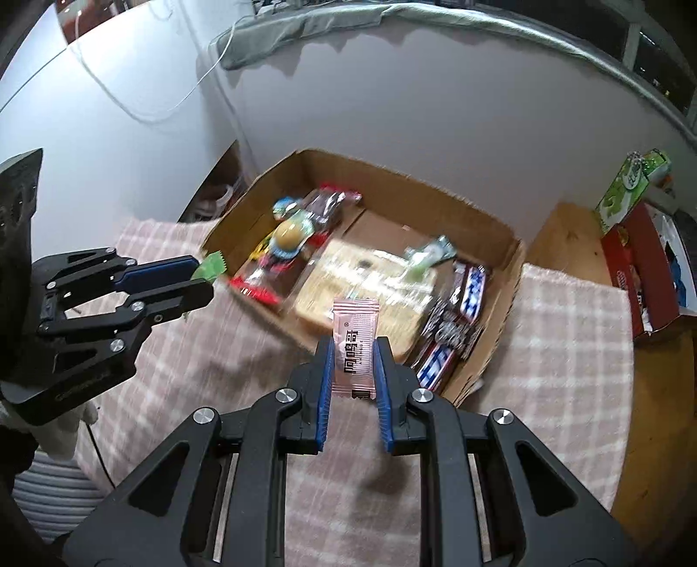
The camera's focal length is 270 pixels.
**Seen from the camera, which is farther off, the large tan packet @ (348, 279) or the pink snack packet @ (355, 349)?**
The large tan packet.

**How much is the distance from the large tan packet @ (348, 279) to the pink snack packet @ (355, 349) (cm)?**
11 centimeters.

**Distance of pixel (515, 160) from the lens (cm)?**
53 centimeters.

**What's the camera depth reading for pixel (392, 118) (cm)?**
54 centimeters.

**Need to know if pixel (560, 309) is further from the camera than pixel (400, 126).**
No.

